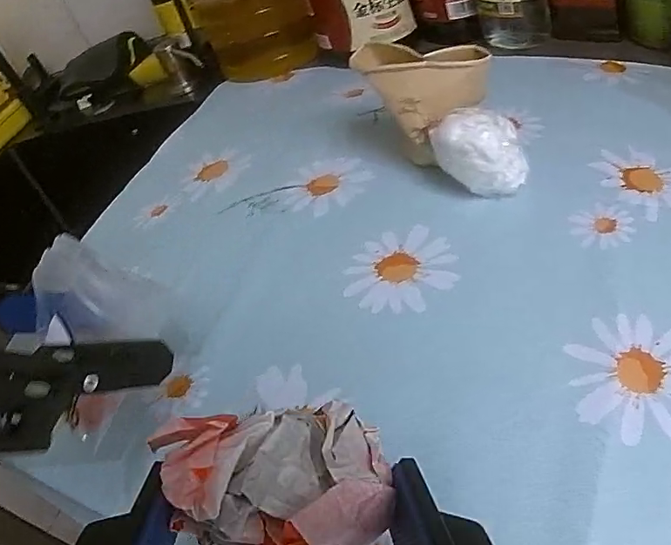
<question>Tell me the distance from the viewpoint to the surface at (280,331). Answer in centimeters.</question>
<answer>27.2 cm</answer>
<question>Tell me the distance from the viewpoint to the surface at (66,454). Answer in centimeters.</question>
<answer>24.3 cm</answer>
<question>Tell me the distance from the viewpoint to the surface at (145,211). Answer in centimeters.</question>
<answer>39.6 cm</answer>
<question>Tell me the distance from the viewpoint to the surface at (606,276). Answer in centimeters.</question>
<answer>24.1 cm</answer>
